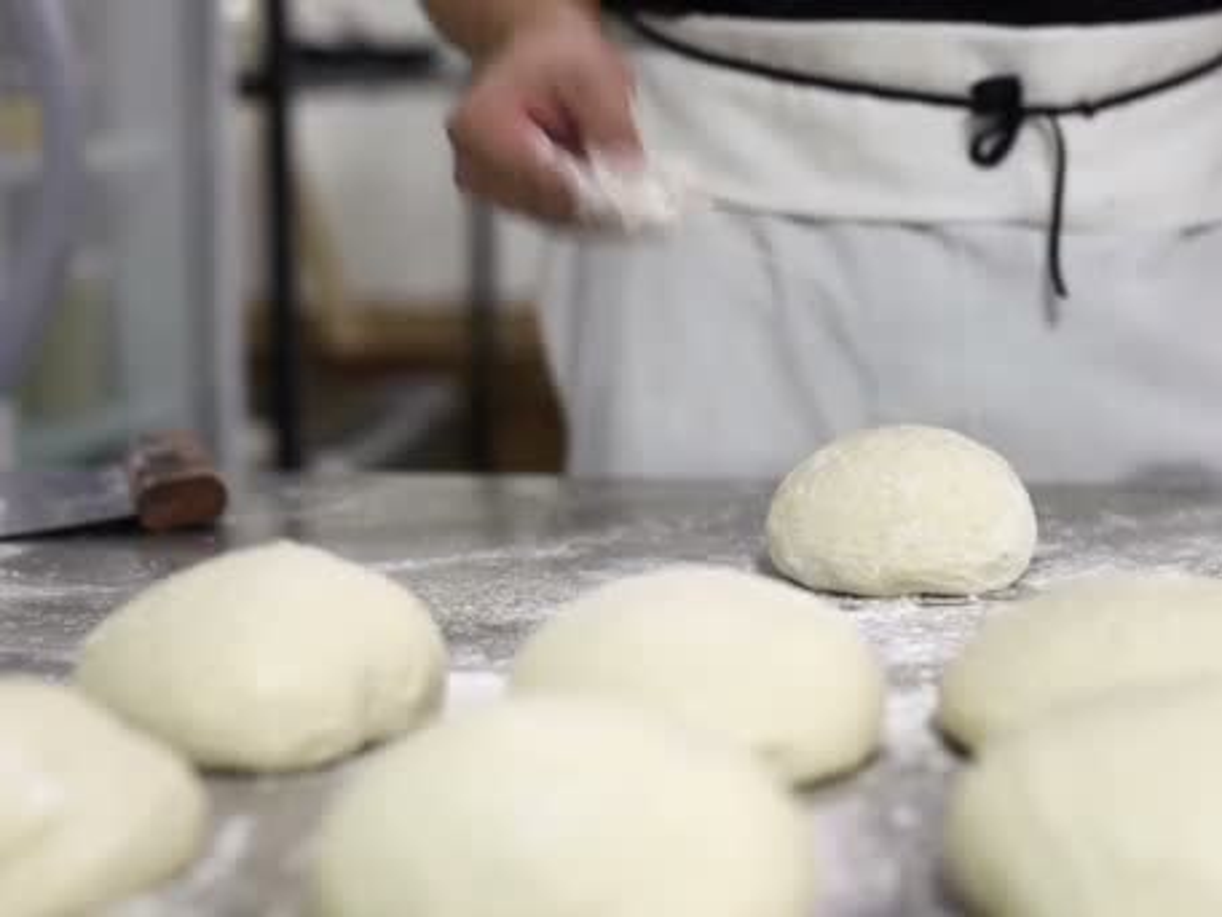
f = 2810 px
> What depth would a depth sensor at the camera report for the round dough ball at <1129, 652>? (in metres)
around 1.05 m
> Estimate depth: the black knotted apron tie at <984, 111>. (in metres)
around 1.46 m
> How far is the white apron at <944, 264> from where the picture was taken? (in metres)
around 1.48 m
